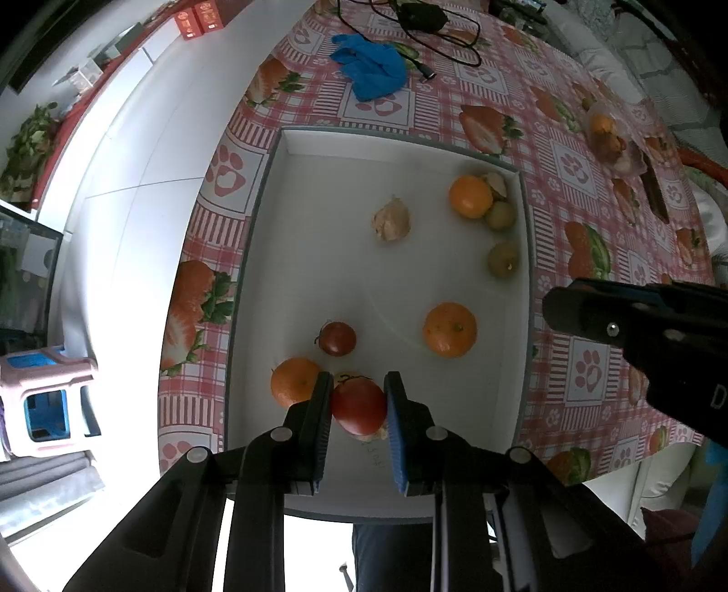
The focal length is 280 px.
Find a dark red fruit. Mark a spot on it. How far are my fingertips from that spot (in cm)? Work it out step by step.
Where the fingertips would meet: at (356, 384), depth ≈ 13.1 cm
Dark red fruit: at (337, 338), depth ≈ 18.0 cm
Ahead = object depth - fingertip depth = 18.0 - 13.1 = 4.9 cm
Right of the fingertips ≈ -1.3 cm
Down from the fingertips ≈ -1.7 cm
Distance = sqrt(ahead^2 + right^2 + down^2) = sqrt(4.9^2 + (-1.3)^2 + (-1.7)^2) = 5.3 cm
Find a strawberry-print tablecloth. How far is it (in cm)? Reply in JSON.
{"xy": [587, 369], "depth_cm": 20.7}
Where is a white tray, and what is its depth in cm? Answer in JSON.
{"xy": [269, 219], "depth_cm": 19.8}
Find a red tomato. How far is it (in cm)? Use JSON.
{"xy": [358, 406], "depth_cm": 10.7}
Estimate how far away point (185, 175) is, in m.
0.771
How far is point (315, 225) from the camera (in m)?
0.207
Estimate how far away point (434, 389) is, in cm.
19.7
